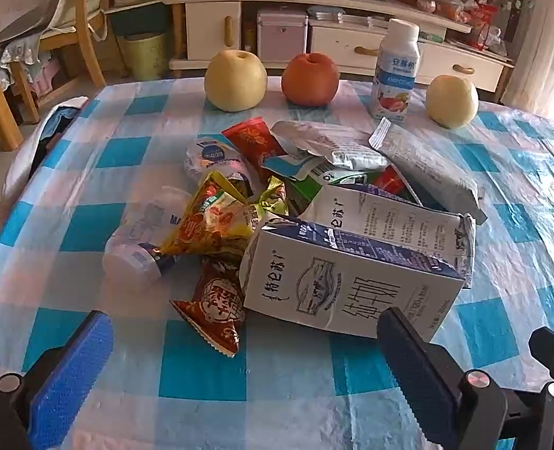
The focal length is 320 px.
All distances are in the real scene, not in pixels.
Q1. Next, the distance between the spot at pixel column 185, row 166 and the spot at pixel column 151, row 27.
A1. Around 135.4 centimeters

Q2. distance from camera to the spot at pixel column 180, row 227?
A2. Around 22.2 centimeters

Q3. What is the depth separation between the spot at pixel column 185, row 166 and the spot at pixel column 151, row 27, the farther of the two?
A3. Around 92.5 centimeters

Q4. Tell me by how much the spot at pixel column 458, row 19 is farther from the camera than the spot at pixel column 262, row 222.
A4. Around 95.1 centimeters

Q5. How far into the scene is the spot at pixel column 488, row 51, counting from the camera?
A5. Around 123.6 centimeters

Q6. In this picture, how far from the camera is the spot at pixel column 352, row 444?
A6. Around 16.2 centimeters

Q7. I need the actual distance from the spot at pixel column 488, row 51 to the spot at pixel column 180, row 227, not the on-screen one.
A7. Around 179.6 centimeters

